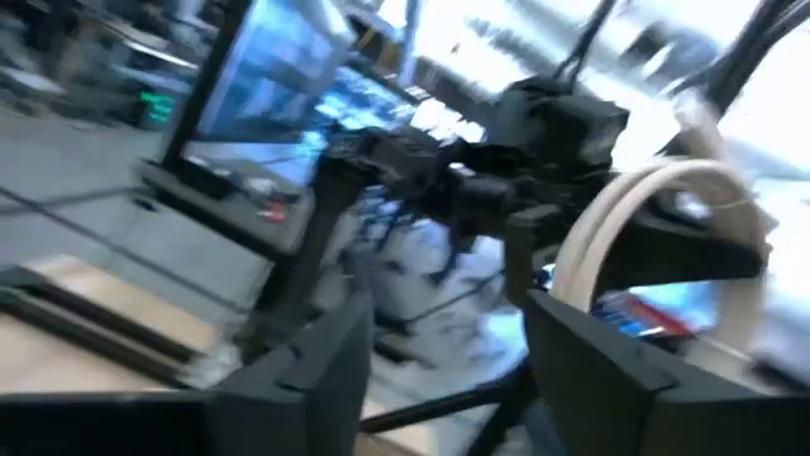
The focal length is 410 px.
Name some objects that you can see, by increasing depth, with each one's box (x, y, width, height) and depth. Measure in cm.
beige cable coil: [551, 92, 219, 301], 20.1 cm
black metal frame: [0, 269, 195, 120], 57.2 cm
computer monitor: [195, 0, 158, 143], 100.9 cm
green digital display: [140, 92, 35, 31], 429.6 cm

